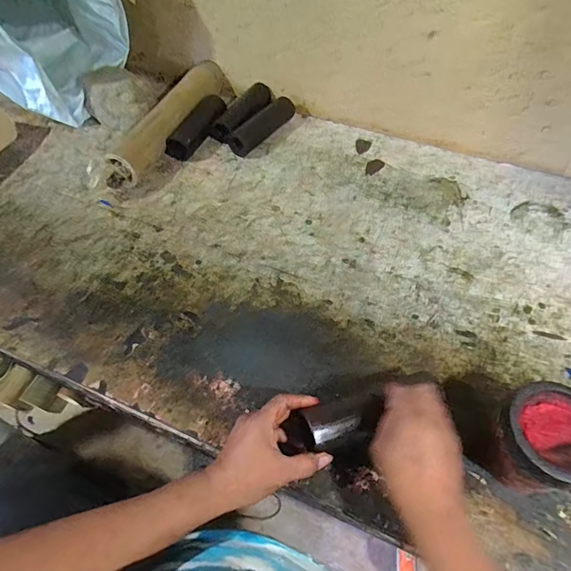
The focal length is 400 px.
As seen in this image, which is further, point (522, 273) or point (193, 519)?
point (522, 273)

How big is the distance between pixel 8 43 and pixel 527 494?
1.054 m

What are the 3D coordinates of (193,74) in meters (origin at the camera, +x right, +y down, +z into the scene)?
(-0.205, -0.470, 0.894)

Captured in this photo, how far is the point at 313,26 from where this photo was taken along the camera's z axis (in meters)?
0.811

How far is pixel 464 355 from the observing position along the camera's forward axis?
581 mm

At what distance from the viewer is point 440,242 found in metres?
0.716

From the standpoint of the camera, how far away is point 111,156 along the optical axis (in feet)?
2.447

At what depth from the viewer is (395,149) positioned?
2.857ft

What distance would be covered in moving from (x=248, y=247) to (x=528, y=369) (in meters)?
0.467

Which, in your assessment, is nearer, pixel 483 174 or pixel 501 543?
pixel 501 543

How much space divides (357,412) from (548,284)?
42.4 centimetres

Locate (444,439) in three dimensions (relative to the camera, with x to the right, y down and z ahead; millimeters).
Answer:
(160, 155, 404)

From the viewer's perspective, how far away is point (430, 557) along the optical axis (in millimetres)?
353

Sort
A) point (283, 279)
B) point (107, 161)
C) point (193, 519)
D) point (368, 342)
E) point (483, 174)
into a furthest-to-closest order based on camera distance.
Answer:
point (483, 174)
point (107, 161)
point (283, 279)
point (368, 342)
point (193, 519)

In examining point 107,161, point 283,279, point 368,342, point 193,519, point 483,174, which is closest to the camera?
point 193,519

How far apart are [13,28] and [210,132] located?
1.696ft

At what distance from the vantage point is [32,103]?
32.71 inches

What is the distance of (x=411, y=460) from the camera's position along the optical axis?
15.62 inches

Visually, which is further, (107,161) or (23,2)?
(23,2)

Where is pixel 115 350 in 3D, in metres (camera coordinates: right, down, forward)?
(-0.240, 0.092, 0.570)

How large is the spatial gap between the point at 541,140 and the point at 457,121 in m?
0.164

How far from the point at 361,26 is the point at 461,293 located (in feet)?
1.795

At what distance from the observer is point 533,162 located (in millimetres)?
831
